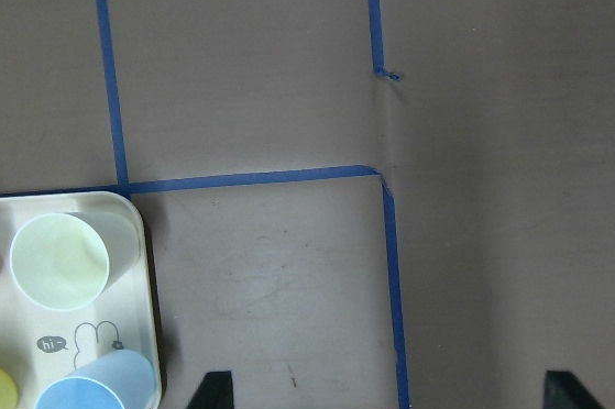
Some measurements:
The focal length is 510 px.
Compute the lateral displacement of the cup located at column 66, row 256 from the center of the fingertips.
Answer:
Left: 283 mm
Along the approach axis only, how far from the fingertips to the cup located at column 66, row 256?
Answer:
311 mm
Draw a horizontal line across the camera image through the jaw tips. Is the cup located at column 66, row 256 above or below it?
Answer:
Above
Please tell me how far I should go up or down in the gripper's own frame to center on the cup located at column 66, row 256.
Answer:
Down: 33 mm
